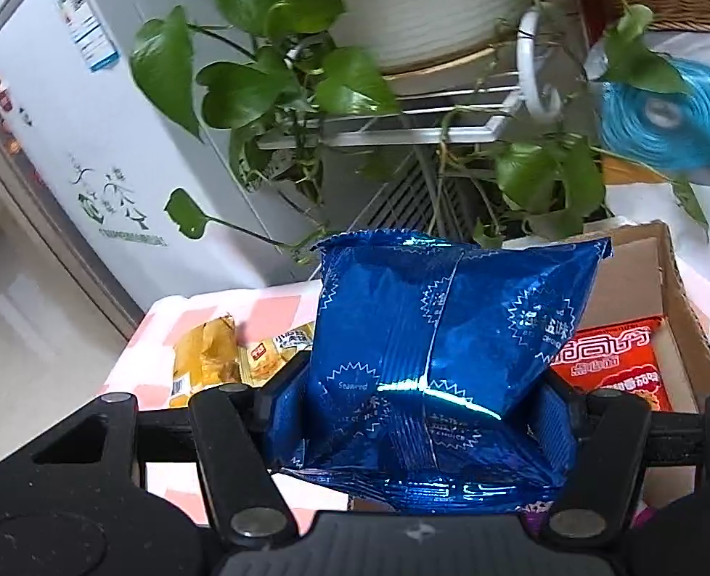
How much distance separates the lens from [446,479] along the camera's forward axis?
0.373 ft

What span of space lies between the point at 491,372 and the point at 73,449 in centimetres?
8.4

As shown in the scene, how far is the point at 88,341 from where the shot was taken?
125.0cm

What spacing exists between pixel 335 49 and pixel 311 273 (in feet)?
1.002

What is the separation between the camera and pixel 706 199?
1.162 ft

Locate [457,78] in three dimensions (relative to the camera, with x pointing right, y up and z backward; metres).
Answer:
(0.071, 0.149, -0.360)

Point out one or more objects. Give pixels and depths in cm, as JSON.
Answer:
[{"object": "blue foil snack bag", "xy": [443, 354], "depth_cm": 11.6}]

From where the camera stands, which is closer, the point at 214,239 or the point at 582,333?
the point at 582,333

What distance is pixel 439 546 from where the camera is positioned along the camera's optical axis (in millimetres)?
56

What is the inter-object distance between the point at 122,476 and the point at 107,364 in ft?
3.965

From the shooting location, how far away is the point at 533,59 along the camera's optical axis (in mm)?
324

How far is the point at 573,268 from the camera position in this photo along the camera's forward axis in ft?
0.395

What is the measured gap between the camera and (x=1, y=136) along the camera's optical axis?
30.55 inches

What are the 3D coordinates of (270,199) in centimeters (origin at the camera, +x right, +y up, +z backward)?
(-9.0, 9.2, -55.9)

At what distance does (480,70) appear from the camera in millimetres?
353

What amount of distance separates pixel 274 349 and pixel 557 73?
0.319m

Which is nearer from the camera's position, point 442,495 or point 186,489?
point 442,495

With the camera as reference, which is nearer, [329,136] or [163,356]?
[329,136]
